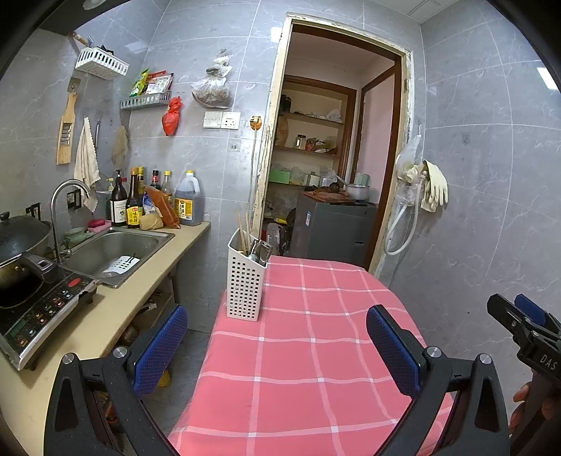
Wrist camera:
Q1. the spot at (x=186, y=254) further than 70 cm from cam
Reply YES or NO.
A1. YES

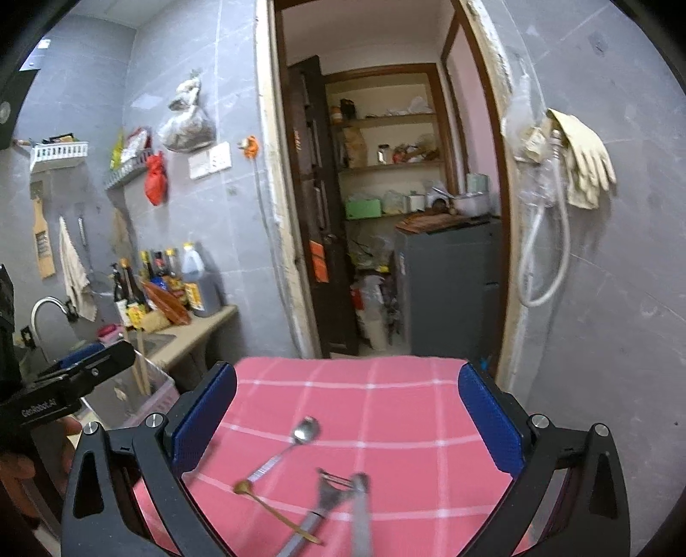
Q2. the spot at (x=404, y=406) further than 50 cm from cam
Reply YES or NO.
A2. NO

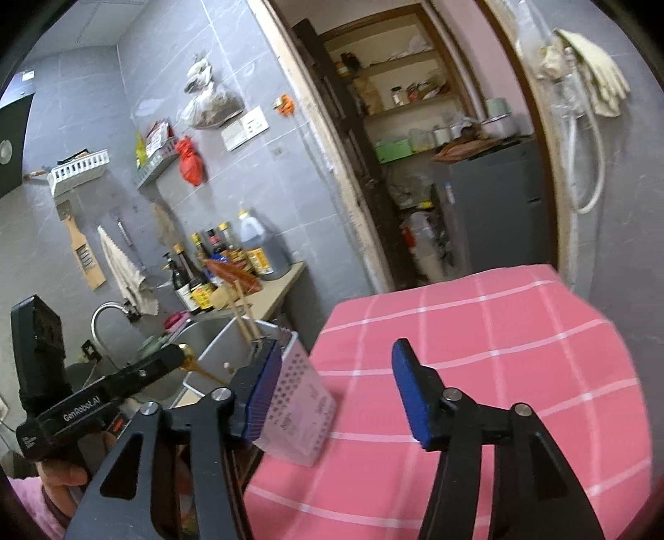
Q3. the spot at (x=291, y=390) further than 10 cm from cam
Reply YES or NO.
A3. YES

